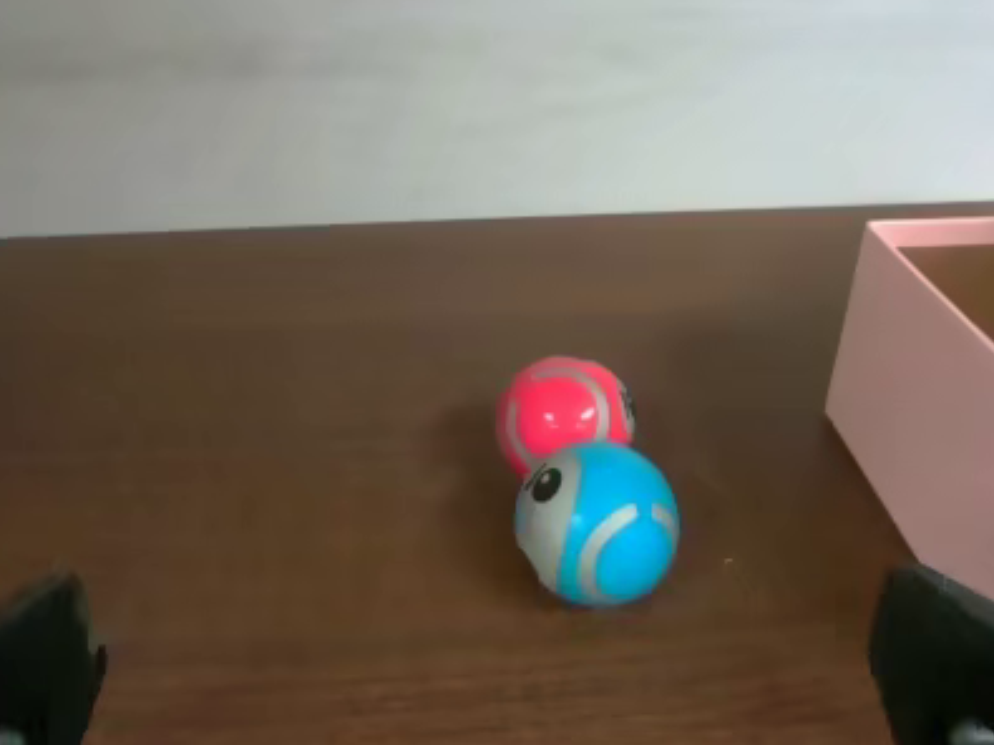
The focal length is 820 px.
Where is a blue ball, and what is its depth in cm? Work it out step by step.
Location: (595, 514)
Edges: (517, 524), (678, 524)
Size in pixels = 678 - 517 = 161 px
Actual size: about 5.6 cm
Depth = focal length * actual size / size in pixels = 820 * 5.6 / 161 = 28.5 cm
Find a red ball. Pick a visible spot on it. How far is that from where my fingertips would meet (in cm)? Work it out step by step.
Where the fingertips would meet: at (484, 612), depth: about 9.5 cm
Red ball: at (567, 408), depth: about 32.8 cm
Forward = object depth - fingertip depth = 32.8 - 9.5 = 23.3 cm
Right of the fingertips: about 3.1 cm
Down from the fingertips: about 0.0 cm
Distance = sqrt(forward^2 + right^2 + down^2) = sqrt(23.3^2 + 3.1^2 + 0.0^2) = 23.5 cm
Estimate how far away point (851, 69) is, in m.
0.581
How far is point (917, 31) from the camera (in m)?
0.569
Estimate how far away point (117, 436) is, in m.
0.404
